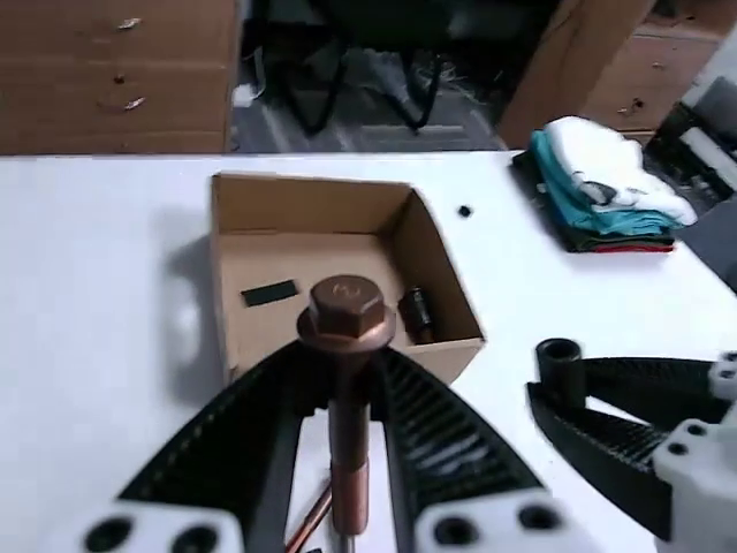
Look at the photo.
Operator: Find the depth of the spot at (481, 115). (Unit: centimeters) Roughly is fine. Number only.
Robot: 301
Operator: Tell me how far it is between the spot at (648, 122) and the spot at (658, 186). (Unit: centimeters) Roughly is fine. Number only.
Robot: 226
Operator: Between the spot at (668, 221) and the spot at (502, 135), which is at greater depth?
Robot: spot at (502, 135)
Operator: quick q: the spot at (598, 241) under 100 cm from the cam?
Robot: yes
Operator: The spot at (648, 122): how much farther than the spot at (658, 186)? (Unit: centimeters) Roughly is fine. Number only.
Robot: 192
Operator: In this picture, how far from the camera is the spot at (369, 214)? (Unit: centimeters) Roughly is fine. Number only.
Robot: 53
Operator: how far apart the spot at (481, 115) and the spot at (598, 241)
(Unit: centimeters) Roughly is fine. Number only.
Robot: 257
